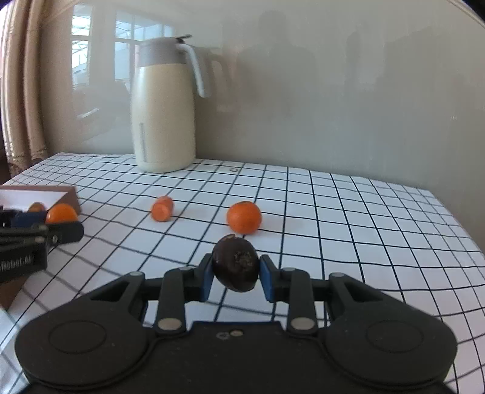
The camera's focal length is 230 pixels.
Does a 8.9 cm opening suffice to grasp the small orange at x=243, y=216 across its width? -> yes
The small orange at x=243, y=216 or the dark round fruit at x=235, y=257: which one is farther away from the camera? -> the small orange
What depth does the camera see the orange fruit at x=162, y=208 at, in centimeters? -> 29.3 cm
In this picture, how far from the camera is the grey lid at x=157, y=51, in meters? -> 0.330 m
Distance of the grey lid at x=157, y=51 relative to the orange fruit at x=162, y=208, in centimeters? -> 30.0 cm
